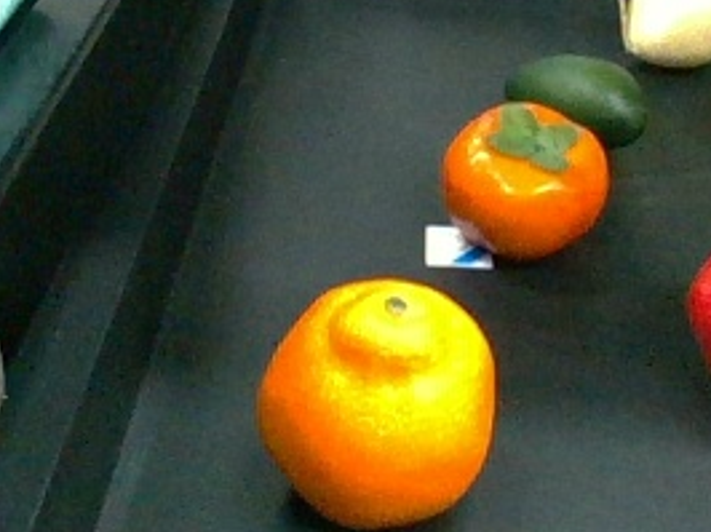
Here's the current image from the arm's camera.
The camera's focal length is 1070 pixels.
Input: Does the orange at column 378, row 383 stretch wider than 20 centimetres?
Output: no
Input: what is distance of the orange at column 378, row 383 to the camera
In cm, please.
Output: roughly 41.7 centimetres
